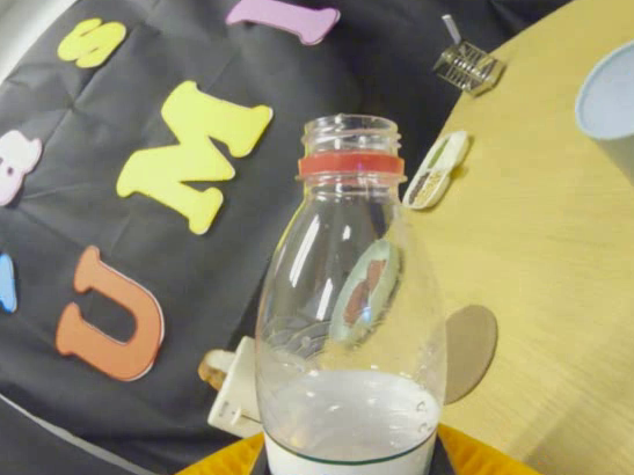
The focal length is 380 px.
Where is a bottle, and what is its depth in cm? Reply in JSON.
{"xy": [351, 326], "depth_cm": 9.3}
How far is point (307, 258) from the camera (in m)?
0.10
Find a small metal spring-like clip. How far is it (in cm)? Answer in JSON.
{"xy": [469, 68], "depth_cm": 55.0}
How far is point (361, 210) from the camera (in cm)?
9.7
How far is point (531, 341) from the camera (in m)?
0.24
